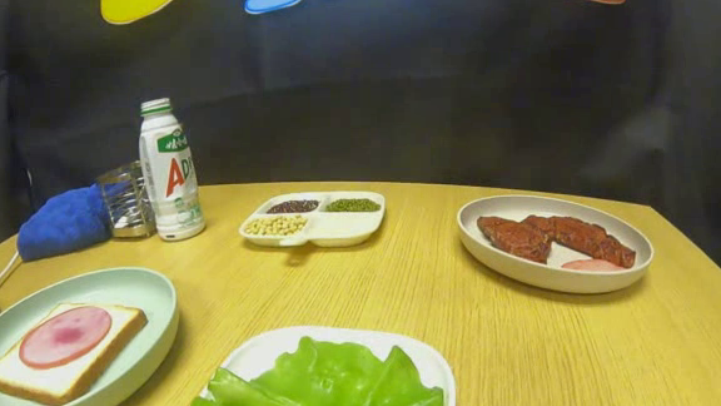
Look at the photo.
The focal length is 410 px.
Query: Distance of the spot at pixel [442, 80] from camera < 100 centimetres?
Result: yes
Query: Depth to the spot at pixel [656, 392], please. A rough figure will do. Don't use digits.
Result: eighteen centimetres
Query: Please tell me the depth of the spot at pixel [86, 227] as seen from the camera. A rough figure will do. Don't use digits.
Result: fifty centimetres
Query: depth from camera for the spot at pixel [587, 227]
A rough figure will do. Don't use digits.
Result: forty-one centimetres
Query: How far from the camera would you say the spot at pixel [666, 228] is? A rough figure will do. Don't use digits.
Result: forty-eight centimetres
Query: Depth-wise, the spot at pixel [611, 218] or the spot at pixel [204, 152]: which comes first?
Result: the spot at pixel [611, 218]
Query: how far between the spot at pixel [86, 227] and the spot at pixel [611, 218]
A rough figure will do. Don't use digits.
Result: sixty-eight centimetres
